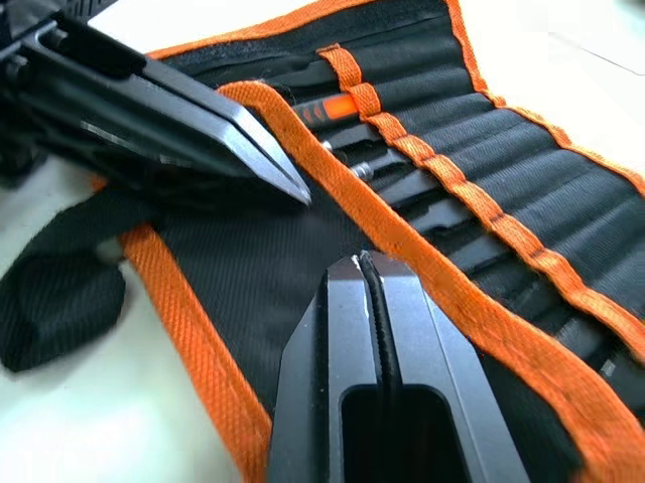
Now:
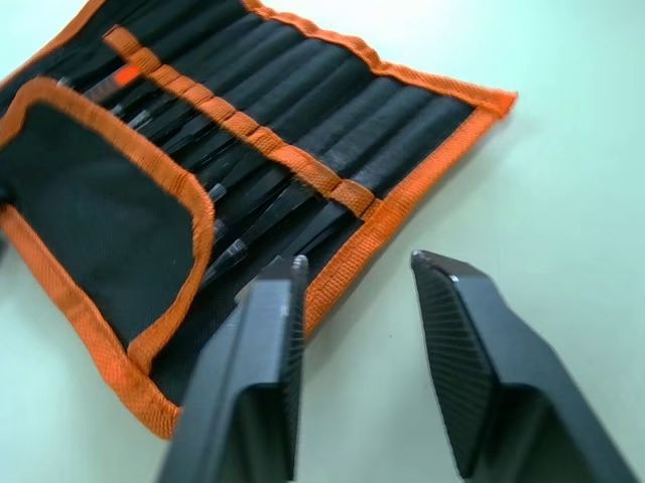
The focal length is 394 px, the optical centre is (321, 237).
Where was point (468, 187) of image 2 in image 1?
out of view
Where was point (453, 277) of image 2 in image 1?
on the gripper
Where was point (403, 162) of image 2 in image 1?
out of view
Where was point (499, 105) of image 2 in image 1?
out of view
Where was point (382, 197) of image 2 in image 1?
out of view
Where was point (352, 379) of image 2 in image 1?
out of view
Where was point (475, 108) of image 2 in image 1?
out of view
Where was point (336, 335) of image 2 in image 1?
out of view
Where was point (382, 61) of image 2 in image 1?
out of view
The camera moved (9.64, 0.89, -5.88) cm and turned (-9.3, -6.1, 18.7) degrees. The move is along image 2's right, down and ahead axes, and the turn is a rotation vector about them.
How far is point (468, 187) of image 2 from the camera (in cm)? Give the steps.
Match in image 1: out of view, so can't triangulate
Estimated depth: about 14.1 cm
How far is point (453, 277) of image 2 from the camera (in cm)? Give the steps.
Match in image 1: it moves with the camera, so can't triangulate
Estimated depth: about 7.5 cm
